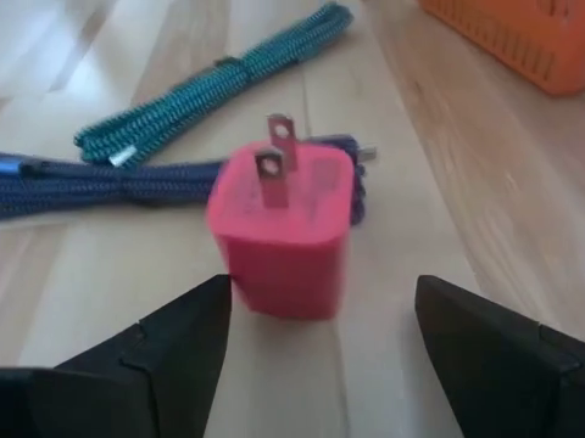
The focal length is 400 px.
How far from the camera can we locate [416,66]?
0.205 metres

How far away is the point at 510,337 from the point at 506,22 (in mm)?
170

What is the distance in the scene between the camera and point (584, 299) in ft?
0.371

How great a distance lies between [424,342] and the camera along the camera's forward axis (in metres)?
0.100

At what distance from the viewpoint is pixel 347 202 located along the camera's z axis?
9.4 cm

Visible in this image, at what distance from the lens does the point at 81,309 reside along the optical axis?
4.88 inches

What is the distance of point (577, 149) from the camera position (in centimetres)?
15.4

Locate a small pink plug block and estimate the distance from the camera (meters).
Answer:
(285, 231), 0.090 meters

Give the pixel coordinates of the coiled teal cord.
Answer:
(221, 84)

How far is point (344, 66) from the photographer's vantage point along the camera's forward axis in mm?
211

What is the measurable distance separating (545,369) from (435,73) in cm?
17.2

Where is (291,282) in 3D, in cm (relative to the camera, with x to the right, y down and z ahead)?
(0.0, 1.6, 10.0)

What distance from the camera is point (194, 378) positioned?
76 millimetres

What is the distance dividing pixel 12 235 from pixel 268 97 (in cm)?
12.5

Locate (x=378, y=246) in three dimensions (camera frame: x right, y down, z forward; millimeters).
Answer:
(28, 9, 131)

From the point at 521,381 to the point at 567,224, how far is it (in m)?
0.087

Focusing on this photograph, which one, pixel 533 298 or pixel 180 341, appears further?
pixel 533 298

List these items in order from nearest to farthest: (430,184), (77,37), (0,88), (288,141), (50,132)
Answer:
(288,141), (430,184), (50,132), (0,88), (77,37)

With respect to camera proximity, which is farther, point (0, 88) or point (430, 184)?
point (0, 88)
